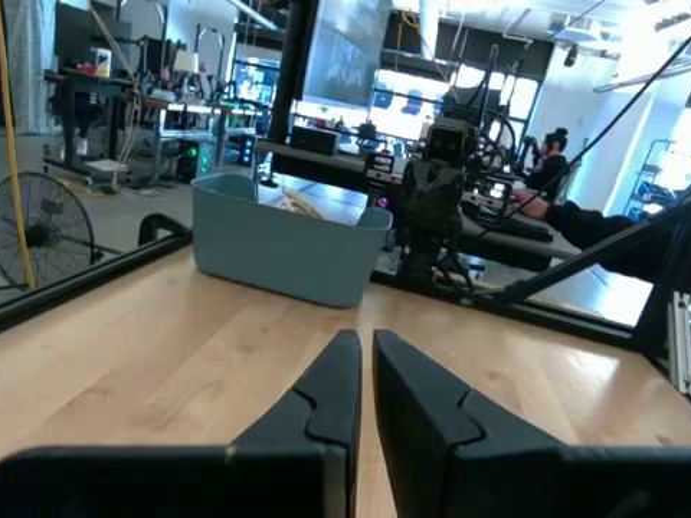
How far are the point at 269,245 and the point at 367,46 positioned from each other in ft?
3.524

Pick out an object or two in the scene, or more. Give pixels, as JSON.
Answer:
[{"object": "thin slit", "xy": [367, 341]}]

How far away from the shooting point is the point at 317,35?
1047 mm

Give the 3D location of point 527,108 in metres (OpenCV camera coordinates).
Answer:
(1.999, -1.658, 5.252)

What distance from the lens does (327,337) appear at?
0.545 m

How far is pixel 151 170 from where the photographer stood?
15.635 feet

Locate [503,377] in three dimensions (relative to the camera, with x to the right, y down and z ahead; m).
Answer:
(0.182, 0.138, 0.549)

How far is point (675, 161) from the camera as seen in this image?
191.85 inches

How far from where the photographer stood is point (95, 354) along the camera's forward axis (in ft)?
1.339

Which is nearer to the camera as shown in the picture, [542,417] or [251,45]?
[542,417]

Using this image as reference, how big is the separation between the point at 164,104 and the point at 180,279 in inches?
176.38

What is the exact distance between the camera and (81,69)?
13.617 feet

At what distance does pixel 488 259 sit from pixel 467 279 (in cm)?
28.7

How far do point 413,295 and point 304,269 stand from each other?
0.218 metres

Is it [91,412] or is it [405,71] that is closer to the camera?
[91,412]

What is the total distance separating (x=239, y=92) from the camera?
16.659ft

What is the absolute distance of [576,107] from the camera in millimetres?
5211

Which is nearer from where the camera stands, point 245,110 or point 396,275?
point 396,275
